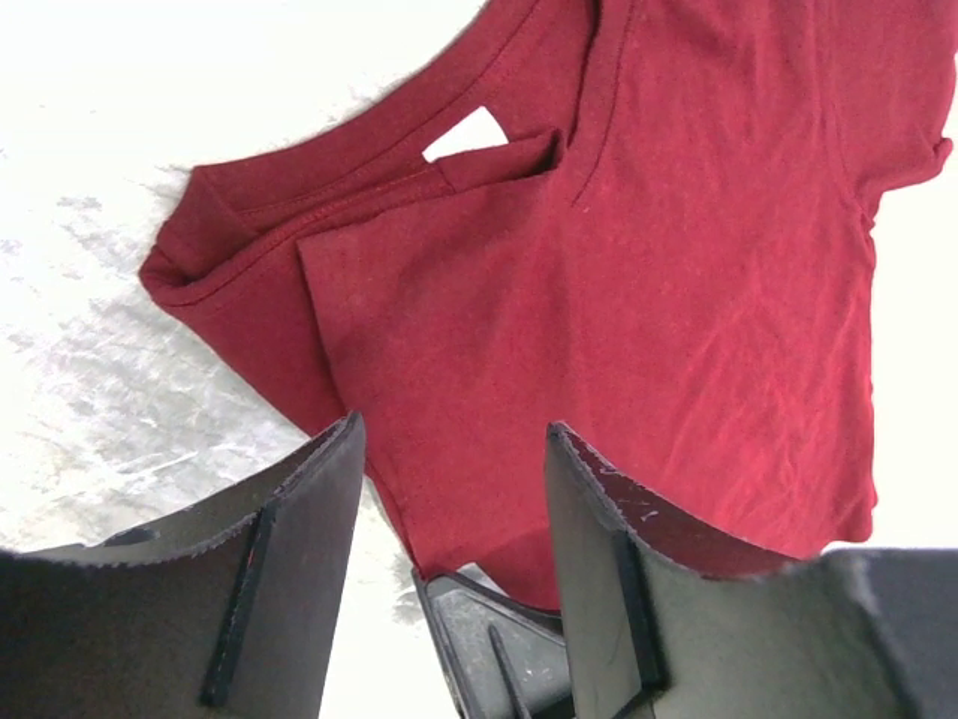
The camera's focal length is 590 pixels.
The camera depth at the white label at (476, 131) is 22.9 cm.
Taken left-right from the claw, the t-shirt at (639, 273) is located 8.9 cm right.
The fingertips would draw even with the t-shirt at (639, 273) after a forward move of 15.1 cm.
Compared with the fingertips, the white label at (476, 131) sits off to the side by 0.4 cm right.
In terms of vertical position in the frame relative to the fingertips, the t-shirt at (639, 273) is further up.
